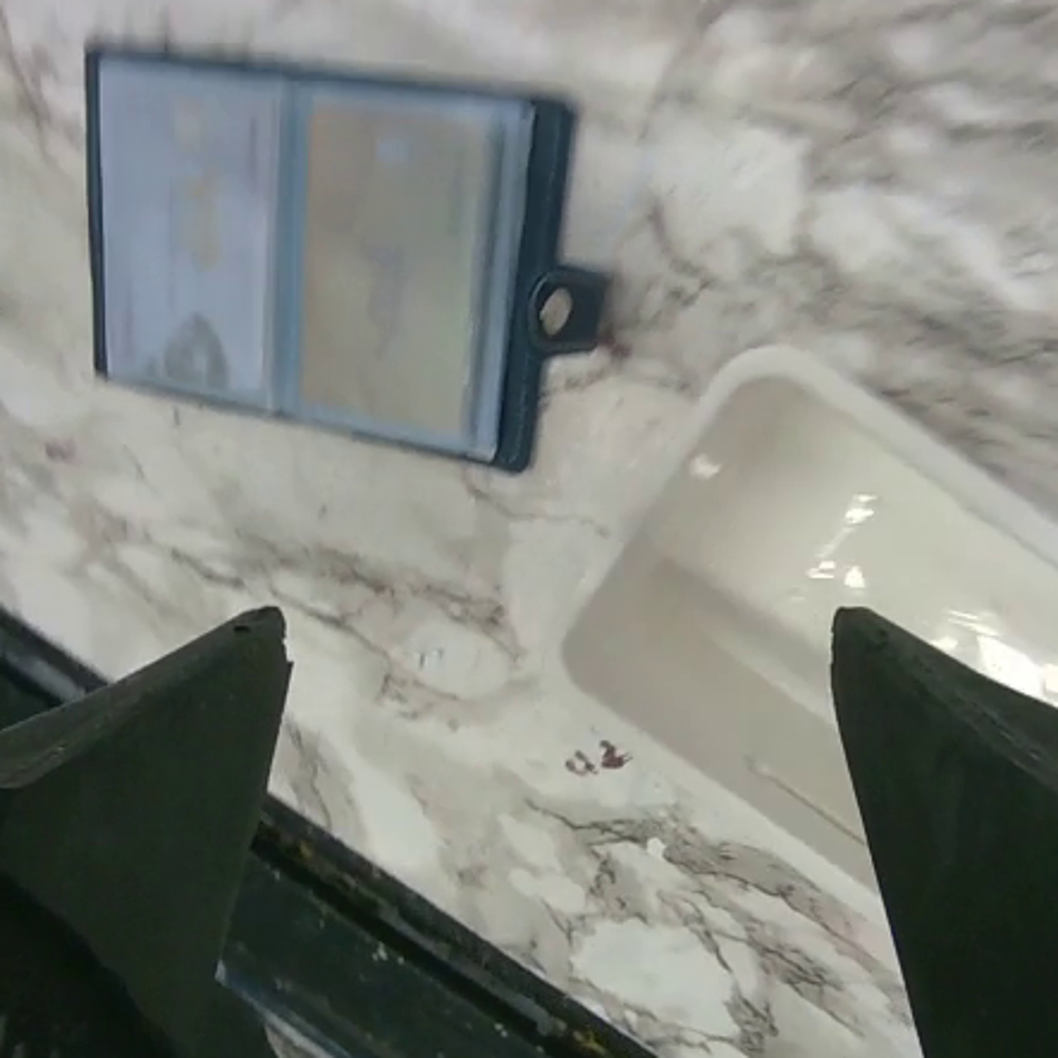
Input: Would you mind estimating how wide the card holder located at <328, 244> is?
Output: Approx. 0.098 m.
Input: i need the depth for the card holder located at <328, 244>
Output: Approx. 0.265 m.
